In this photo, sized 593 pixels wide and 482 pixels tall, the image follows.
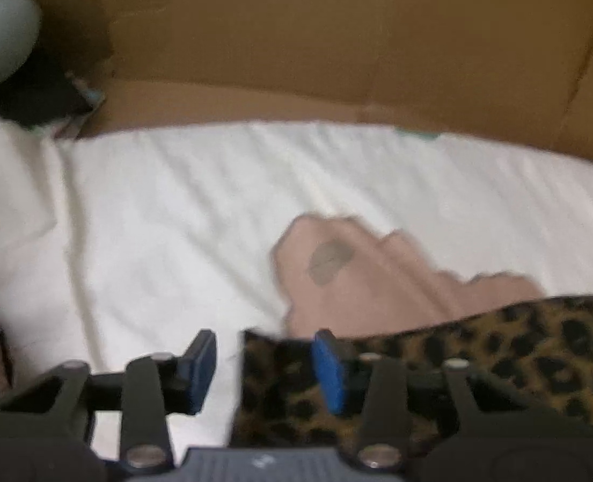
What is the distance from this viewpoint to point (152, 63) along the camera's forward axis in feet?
1.371

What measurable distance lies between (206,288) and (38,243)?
0.398 ft

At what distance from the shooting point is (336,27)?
349 millimetres

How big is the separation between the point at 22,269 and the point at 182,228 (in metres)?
0.111

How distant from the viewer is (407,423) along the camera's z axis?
0.068 metres

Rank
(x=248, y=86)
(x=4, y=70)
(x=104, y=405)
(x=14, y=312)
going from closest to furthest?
1. (x=104, y=405)
2. (x=14, y=312)
3. (x=4, y=70)
4. (x=248, y=86)

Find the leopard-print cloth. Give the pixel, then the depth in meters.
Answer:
[509,350], 0.185 meters

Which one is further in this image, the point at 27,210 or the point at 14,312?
the point at 27,210

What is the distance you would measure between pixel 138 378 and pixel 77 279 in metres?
0.156

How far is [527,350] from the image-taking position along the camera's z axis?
181 mm

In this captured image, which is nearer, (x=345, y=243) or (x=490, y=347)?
(x=490, y=347)

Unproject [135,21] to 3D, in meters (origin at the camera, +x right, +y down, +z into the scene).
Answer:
(-0.185, -0.260, 0.381)

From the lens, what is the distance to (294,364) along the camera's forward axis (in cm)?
18.7

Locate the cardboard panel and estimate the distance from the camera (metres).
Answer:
[321,17], 0.346 metres

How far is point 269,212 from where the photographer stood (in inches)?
9.92

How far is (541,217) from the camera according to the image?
26.9 centimetres

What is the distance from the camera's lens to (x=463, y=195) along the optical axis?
27.7 cm

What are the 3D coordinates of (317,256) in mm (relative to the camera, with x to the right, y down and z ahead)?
(12, 9, 233)

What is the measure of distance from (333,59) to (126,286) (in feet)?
0.996
